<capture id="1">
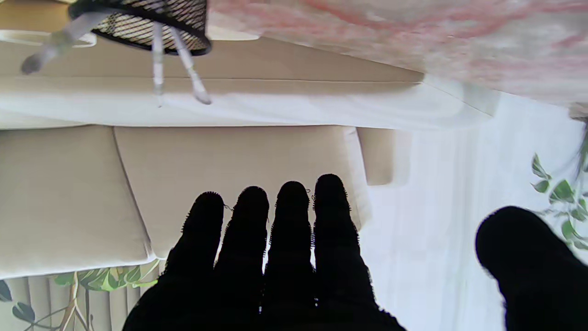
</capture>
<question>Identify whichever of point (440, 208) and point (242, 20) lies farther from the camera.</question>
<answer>Depth comparison of point (440, 208) and point (242, 20): the farther is point (440, 208).</answer>
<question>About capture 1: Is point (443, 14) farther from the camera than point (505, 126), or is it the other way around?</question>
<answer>Out of point (443, 14) and point (505, 126), the one further from the camera is point (505, 126).</answer>
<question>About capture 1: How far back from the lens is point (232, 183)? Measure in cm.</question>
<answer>Relative to the camera, point (232, 183) sits at a depth of 43.4 cm.</answer>
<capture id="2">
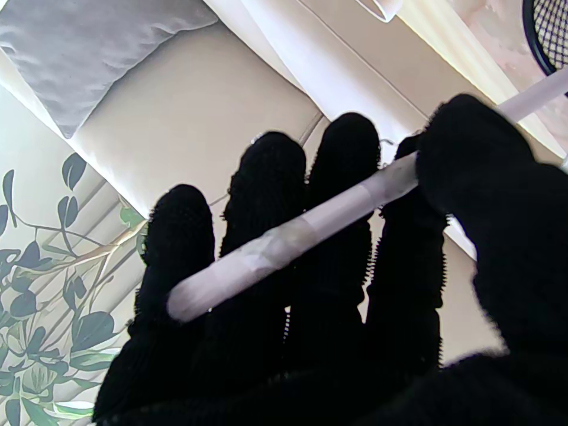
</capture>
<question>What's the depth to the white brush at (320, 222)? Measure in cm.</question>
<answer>The scene depth at the white brush at (320, 222) is 9.3 cm.</answer>
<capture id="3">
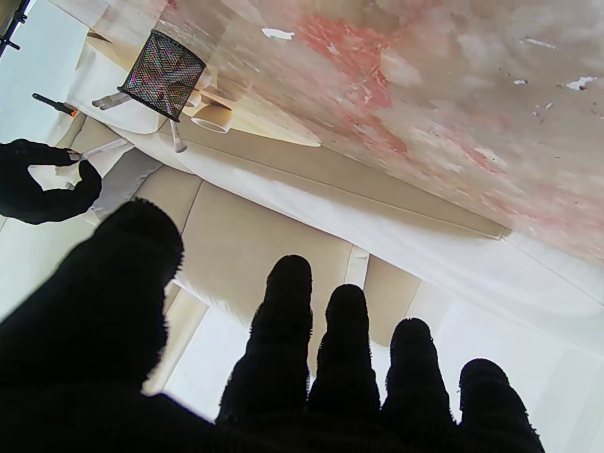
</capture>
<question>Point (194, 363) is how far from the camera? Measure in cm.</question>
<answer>The z-distance from the camera to point (194, 363) is 69.0 cm.</answer>
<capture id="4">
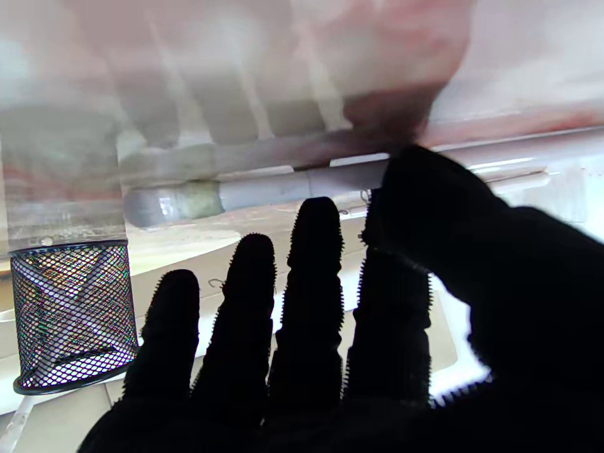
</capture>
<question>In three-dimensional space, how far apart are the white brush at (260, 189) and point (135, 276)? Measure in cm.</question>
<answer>From the white brush at (260, 189) to point (135, 276) it is 45.4 cm.</answer>
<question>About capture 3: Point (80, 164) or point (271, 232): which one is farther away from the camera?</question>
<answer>In terms of distance to the camera, between point (80, 164) and point (271, 232) the larger belongs to point (271, 232).</answer>
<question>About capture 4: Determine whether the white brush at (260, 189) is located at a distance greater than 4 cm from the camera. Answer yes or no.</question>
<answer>yes</answer>
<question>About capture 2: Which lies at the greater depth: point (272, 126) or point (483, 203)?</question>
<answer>In terms of distance to the camera, between point (272, 126) and point (483, 203) the larger belongs to point (272, 126).</answer>
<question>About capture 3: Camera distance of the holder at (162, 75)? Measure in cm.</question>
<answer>Measured from the camera, the holder at (162, 75) is 52.0 cm away.</answer>
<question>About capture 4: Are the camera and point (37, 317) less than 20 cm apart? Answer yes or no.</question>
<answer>no</answer>
